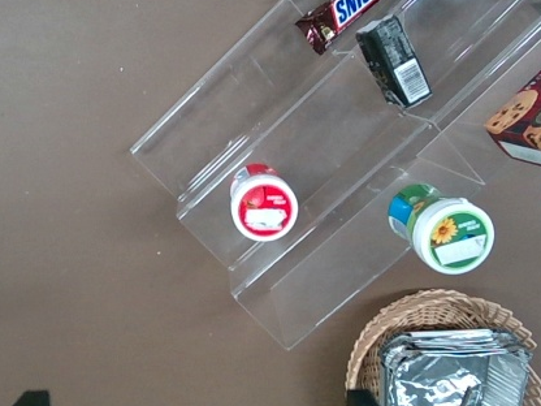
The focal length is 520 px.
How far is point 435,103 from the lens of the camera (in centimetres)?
56.1

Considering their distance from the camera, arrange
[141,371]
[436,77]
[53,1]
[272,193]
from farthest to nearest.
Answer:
1. [141,371]
2. [436,77]
3. [53,1]
4. [272,193]

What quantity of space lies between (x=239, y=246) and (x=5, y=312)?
0.295 m

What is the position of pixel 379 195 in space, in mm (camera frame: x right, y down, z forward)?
(114, -7, 552)

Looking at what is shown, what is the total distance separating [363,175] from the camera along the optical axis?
587mm

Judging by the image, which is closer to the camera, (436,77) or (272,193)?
(272,193)

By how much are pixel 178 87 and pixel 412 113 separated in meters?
0.248

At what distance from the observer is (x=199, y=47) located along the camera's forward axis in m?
0.546

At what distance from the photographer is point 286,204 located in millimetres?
397

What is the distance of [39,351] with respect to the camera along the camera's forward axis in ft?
2.014

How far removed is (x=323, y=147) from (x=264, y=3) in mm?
165

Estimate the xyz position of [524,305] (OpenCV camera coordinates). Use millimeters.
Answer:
(315, 128, 666)

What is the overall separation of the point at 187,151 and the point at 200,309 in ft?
0.631

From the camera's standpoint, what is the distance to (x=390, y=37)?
42.5 cm

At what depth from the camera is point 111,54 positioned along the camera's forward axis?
0.537m

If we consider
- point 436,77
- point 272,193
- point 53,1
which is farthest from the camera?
point 436,77

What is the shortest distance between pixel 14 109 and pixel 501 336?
1.909 ft

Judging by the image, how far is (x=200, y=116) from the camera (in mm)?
562

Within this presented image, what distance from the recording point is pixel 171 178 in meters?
0.575

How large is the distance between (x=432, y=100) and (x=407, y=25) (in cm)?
8.3

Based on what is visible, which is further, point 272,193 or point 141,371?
point 141,371

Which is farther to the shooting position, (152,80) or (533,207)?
(533,207)

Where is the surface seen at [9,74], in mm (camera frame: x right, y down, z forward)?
(-274, -135, 530)
